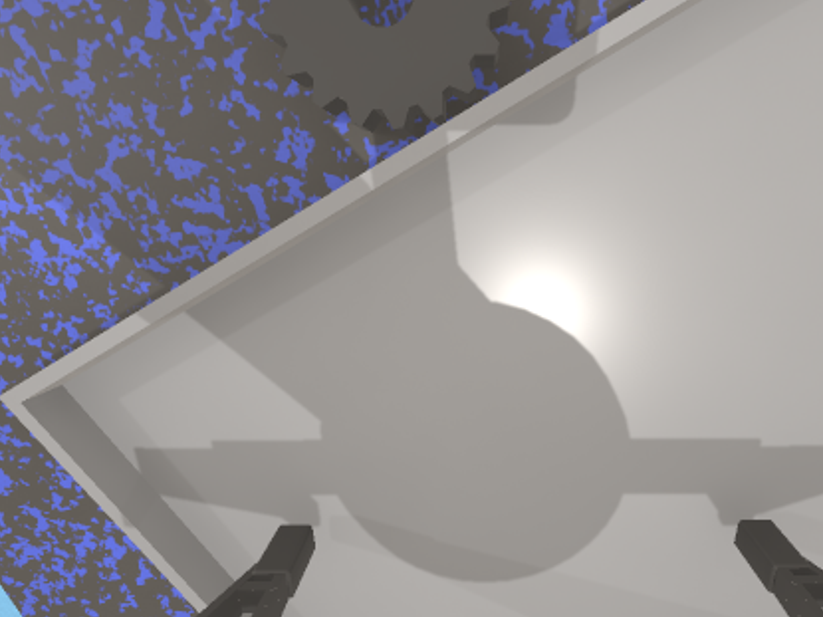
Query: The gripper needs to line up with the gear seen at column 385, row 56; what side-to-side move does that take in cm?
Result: left: 2.8
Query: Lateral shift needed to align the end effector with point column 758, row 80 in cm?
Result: right: 4.3
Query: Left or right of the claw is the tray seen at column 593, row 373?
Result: right
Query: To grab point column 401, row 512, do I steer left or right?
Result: left
